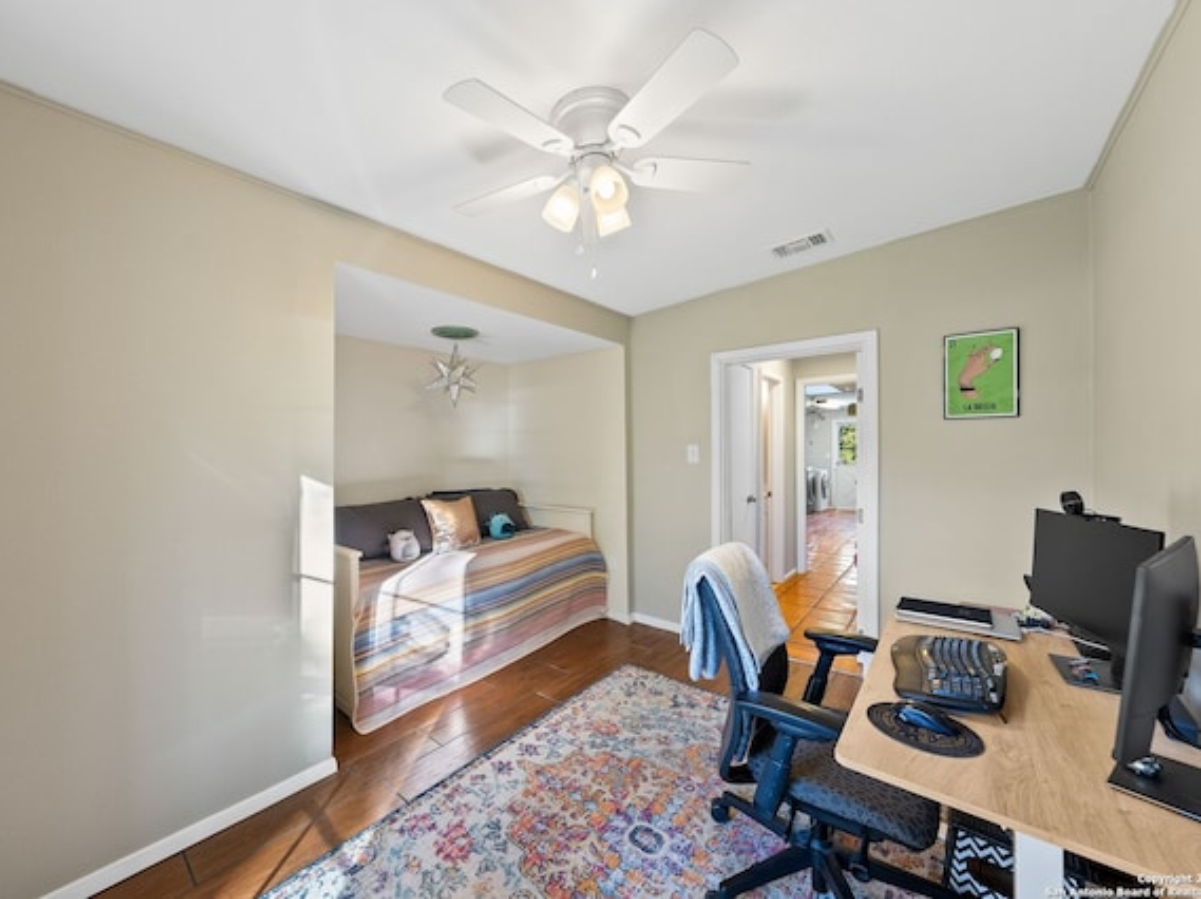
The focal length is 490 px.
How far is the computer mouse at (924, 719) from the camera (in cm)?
105.7
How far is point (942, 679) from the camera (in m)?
1.236
